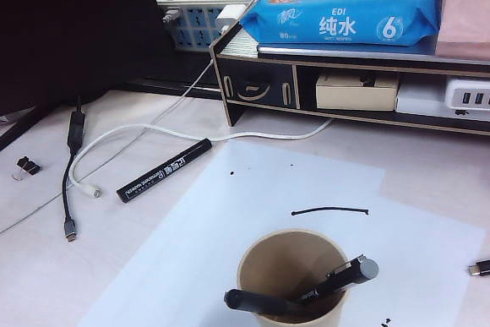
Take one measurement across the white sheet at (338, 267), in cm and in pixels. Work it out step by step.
Physical span ≈ 32.6 cm
Endpoints: (126, 267), (465, 267)
Apparent span = 465 − 126 = 339 px
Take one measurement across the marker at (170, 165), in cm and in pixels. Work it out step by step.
Physical span ≈ 13.7 cm
Endpoints: (120, 197), (210, 141)
Apparent span = √((210 − 120)² + (197 − 141)²) = 106 px
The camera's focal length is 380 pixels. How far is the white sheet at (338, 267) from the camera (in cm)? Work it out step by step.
Distance from the camera = focal length × physical span / apparent span = 380 × 32.6 / 339 = 36.5 cm
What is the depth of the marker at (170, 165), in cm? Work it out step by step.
Distance from the camera = focal length × physical span / apparent span = 380 × 13.7 / 106 = 49.1 cm
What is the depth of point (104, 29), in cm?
54.2
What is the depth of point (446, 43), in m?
0.346
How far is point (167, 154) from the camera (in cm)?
53.5
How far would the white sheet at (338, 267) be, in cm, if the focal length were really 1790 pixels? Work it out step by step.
Distance from the camera = focal length × physical span / apparent span = 1790 × 32.6 / 339 = 172.1 cm
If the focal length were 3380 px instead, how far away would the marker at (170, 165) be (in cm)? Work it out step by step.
Distance from the camera = focal length × physical span / apparent span = 3380 × 13.7 / 106 = 436.8 cm
